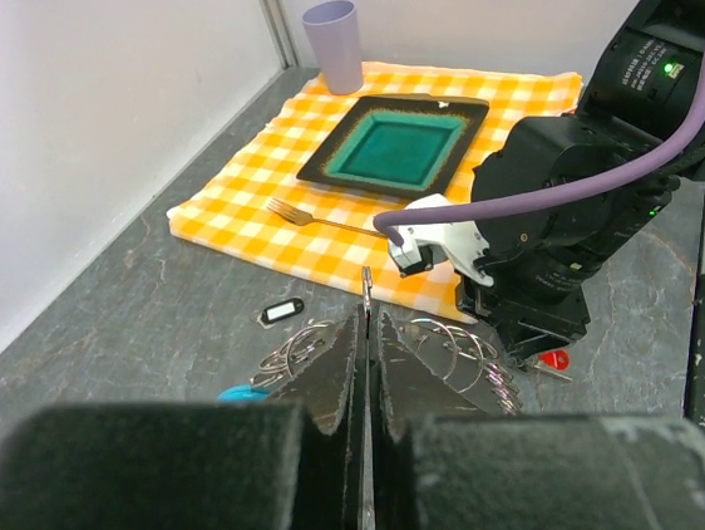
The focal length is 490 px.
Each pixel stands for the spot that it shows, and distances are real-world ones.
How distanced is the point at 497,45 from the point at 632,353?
1.798 ft

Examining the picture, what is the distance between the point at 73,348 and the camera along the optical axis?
58.6cm

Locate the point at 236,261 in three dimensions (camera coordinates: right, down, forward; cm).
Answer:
(-14.4, -0.4, 61.8)

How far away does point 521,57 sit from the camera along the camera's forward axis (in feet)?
2.501

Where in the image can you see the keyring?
[449, 346]

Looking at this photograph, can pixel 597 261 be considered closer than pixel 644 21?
No

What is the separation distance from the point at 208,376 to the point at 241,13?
0.651m

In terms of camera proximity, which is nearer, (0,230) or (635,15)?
(635,15)

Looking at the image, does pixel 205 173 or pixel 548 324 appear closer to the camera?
pixel 548 324

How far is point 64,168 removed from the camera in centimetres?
65.6

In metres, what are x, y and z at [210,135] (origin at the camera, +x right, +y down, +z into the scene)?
(-0.239, -0.219, 0.832)

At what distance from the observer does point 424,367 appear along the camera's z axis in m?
0.098

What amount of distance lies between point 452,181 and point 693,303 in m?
0.296

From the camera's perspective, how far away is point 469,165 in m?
0.632

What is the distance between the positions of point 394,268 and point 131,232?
0.396 m

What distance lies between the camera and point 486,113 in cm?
67.1

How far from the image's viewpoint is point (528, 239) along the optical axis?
247 mm

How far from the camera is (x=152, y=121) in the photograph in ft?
2.470
